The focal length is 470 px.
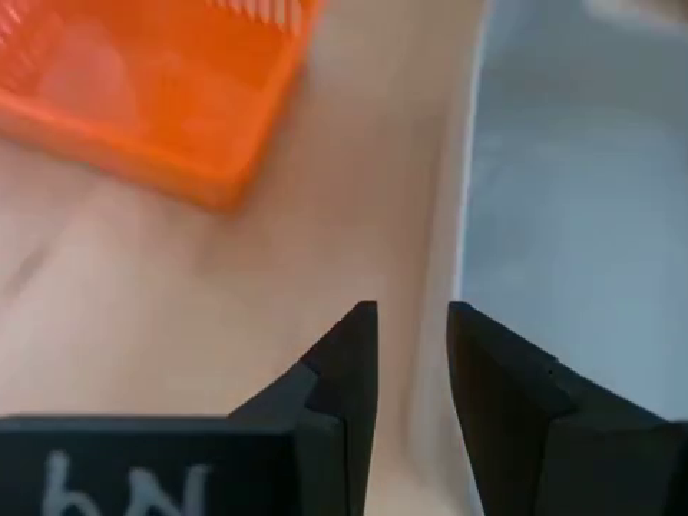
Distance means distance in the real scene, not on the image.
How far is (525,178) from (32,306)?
0.195m

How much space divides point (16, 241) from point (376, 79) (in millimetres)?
153

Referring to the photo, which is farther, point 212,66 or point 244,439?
point 212,66

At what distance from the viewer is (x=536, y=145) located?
207 mm

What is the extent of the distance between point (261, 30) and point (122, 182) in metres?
0.096

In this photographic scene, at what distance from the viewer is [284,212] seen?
0.579 feet

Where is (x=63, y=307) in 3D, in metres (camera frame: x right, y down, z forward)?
(-0.092, 0.016, 0.155)

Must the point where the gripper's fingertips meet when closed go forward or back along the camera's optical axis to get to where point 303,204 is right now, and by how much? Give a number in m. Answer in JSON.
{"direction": "forward", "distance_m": 0.071}

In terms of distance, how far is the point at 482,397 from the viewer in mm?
80

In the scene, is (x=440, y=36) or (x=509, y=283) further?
(x=440, y=36)

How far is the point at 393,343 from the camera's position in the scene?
0.547 ft

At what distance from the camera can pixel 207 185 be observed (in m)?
0.170

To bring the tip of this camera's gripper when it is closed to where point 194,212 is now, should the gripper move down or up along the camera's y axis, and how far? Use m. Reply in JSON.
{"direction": "up", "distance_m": 0.035}

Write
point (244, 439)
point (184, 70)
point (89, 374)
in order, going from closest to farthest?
point (244, 439), point (89, 374), point (184, 70)

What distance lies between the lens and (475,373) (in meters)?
0.083

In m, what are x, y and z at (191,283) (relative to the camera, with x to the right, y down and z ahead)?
(-0.052, 0.009, 0.161)

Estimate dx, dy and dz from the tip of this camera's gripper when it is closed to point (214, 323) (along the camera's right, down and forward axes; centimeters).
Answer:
(-5.9, 0.3, 4.9)

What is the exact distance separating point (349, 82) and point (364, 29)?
3.1cm

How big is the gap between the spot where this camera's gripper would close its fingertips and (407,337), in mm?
61

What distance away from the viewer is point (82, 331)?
0.153m

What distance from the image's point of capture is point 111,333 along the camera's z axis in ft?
0.504

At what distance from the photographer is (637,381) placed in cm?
17.5

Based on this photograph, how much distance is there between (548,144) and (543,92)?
0.027 meters

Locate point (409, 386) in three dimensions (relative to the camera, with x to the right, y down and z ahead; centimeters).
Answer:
(2.4, 4.6, 16.5)

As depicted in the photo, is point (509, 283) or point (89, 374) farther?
point (509, 283)

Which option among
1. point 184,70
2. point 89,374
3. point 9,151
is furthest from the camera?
point 184,70

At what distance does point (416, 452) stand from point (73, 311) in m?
0.124
